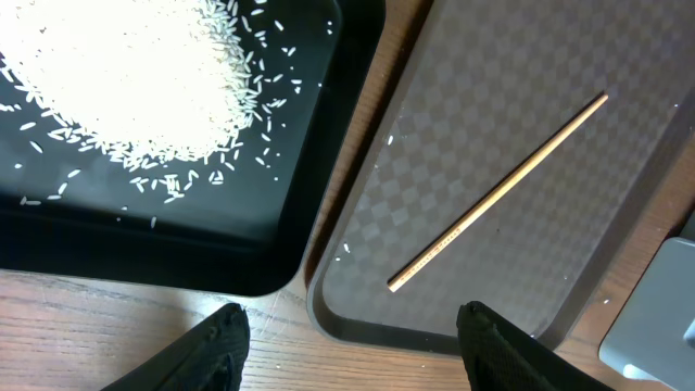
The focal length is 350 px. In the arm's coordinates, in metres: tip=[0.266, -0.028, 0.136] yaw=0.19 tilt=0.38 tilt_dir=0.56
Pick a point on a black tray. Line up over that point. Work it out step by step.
Black tray: pixel (223, 246)
Going straight down, the gripper lands at: (269, 179)
Offset right in the image: about -0.033 m
Offset up in the image: about -0.043 m
Image right, in the arm's axes = (cos(yaw), sin(yaw)) = (cos(0.19), sin(0.19)) = (0.982, 0.189)
Image up, in the arm's axes = (-sin(yaw), cos(yaw)) = (-0.189, 0.982)
Move = offset right * image right + offset up * image up = -0.033 * (0.982, 0.189) + (-0.043) * (-0.189, 0.982) = (-0.024, -0.048) m
Target = tip + move = (0.266, -0.028) + (-0.024, -0.048) = (0.242, -0.076) m
Length of the move = sqrt((-0.024)^2 + (-0.048)^2) = 0.054 m
Lined up before moving (within 0.02 m)? 0.054 >= 0.02, so no
